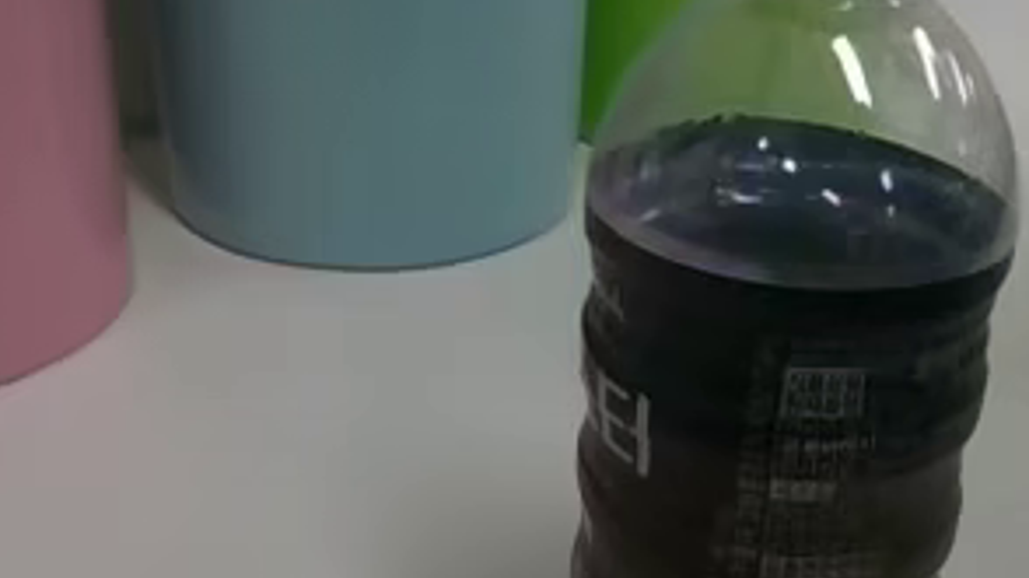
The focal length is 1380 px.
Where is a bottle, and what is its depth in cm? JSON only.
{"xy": [799, 246], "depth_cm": 19.6}
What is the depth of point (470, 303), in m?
0.448
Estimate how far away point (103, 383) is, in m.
0.394
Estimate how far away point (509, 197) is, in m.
0.472
